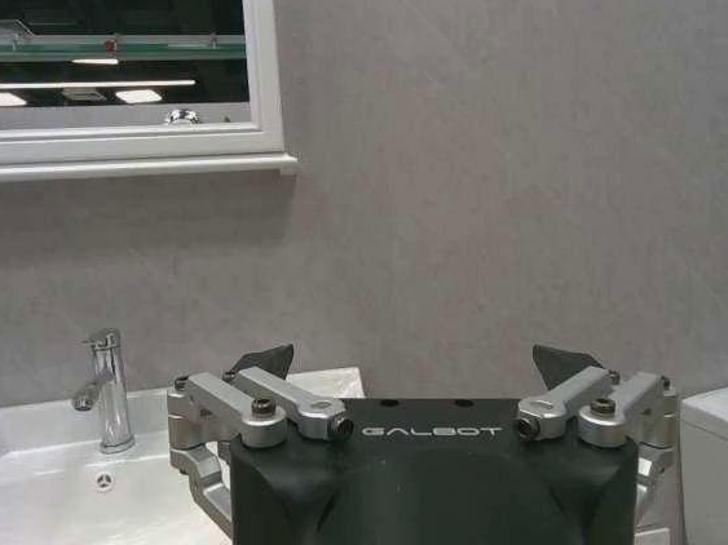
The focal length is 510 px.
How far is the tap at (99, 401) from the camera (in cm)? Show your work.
Physical span ≈ 19.0 cm
Opposite edges: (91, 338), (107, 453)
Span in the image = √((107 − 91)² + (453 − 338)²) = 116 px
Depth = focal length × physical span / span in the image = 510 × 19.0 / 116 = 83.5 cm
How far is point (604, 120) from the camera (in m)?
1.05
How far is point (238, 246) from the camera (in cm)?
91.3
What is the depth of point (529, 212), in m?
1.02
